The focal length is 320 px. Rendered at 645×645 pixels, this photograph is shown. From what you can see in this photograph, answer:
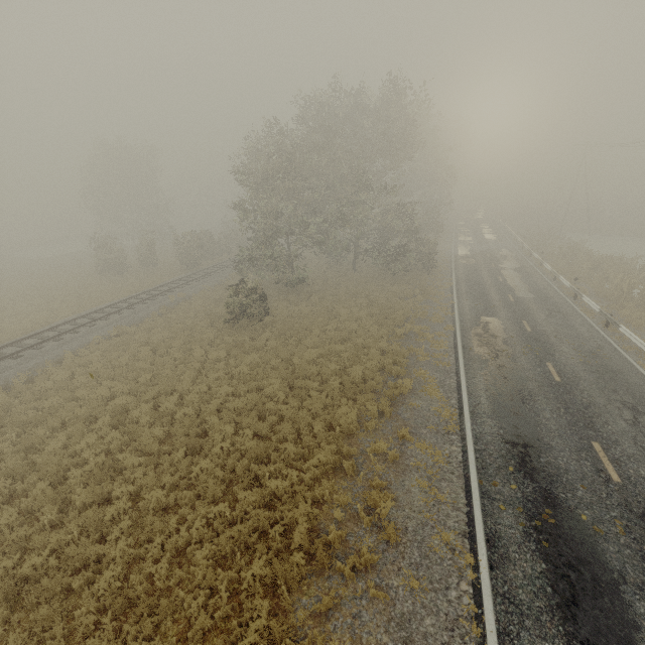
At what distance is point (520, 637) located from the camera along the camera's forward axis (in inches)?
234

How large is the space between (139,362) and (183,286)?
12757 mm

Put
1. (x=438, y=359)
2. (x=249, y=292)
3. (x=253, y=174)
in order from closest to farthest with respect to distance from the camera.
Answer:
1. (x=438, y=359)
2. (x=249, y=292)
3. (x=253, y=174)

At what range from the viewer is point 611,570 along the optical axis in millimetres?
6805

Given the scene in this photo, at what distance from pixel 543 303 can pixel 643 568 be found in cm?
1779

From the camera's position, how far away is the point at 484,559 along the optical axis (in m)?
7.20

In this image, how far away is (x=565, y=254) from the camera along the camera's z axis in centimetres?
3369

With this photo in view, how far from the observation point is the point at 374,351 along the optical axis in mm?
16125

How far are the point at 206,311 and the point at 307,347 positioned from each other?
32.5 ft

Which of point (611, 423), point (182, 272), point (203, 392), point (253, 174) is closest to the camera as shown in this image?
point (611, 423)

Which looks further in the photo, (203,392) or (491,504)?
(203,392)

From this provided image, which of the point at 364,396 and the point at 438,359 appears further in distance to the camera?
the point at 438,359

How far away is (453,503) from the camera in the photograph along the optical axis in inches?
341

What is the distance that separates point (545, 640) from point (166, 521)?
8.36 m

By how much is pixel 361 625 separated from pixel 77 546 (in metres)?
7.15

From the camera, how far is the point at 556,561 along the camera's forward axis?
23.1 feet

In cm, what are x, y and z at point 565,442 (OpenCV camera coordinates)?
(764, 378, 1012)

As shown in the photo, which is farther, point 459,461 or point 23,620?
point 459,461

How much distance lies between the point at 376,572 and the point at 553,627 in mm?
3332

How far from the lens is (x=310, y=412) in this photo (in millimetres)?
12102

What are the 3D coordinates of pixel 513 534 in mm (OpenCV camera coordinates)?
(4527, 5029, 7645)

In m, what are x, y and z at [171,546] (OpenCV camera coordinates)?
(-3.63, 5.40, 7.77)

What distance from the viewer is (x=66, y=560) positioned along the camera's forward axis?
25.5 feet
